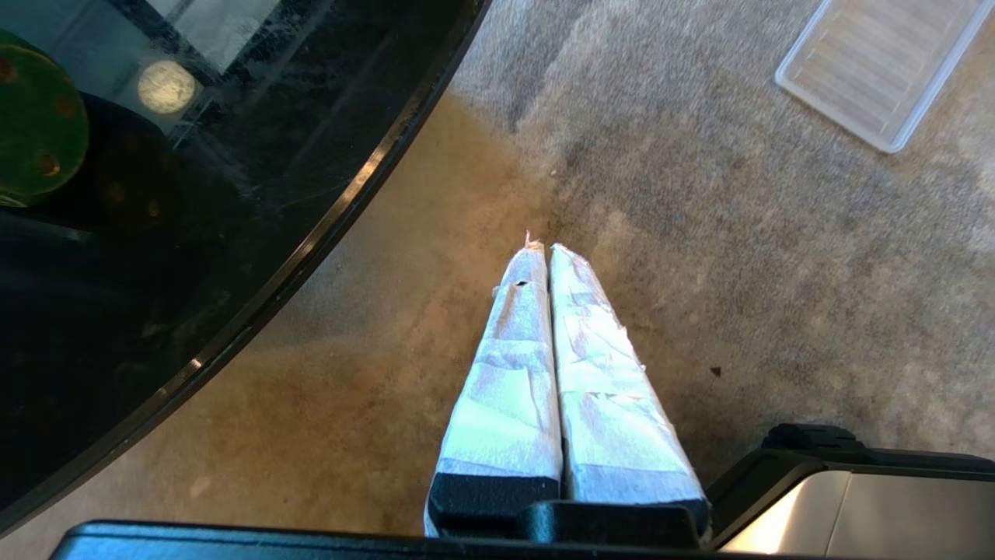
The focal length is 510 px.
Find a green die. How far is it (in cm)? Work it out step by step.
Pixel: (35, 125)
Edge pixels: (45, 54), (45, 198)
Size in the image = 198 - 54 = 144 px
True size ~ 4.8 cm
Distance from the camera = focal length * true size / size in the image = 510 * 4.8 / 144 = 17.0 cm
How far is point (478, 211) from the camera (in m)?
0.65
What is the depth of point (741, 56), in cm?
66.9
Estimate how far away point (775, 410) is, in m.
0.62
